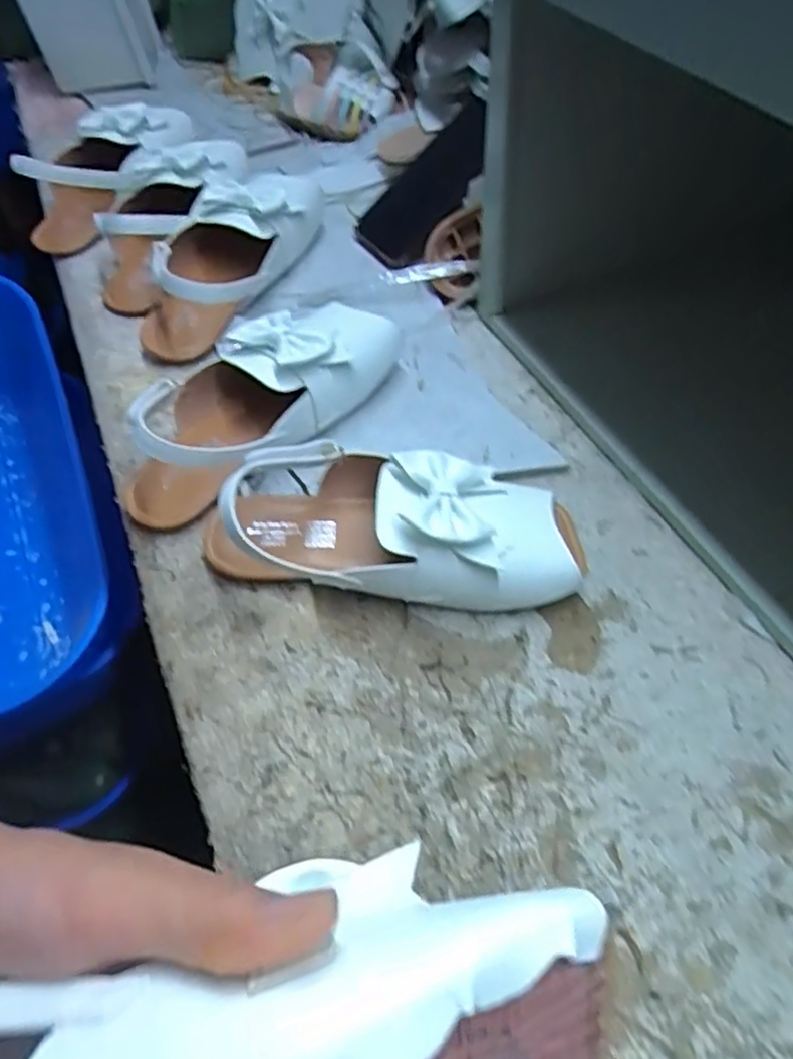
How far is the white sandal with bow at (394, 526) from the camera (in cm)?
38.0
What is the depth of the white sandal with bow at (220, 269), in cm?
54.4
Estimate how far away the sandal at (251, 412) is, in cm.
44.0
